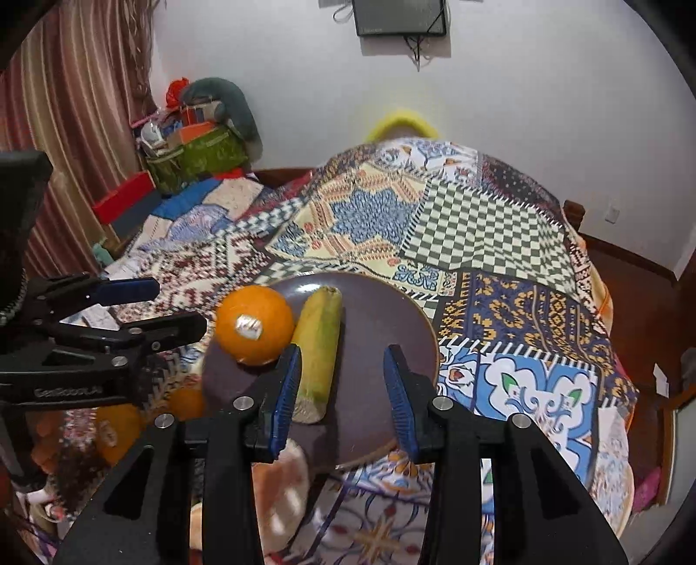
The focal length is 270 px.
**I'd like to know the distance between the orange at pixel (x=255, y=324) and the surface at (x=271, y=246).**
~7.4 in

**Determine the distance from the surface at (x=305, y=105) to the surface at (x=463, y=74).**
~32.5 in

**Which one is closer to the lens, the surface at (x=389, y=61) or the orange at pixel (x=255, y=324), in this image?**
the orange at pixel (x=255, y=324)

**How far would I have to move to get from the surface at (x=493, y=166) to the surface at (x=339, y=506) in a straight line?**
~22.3 in

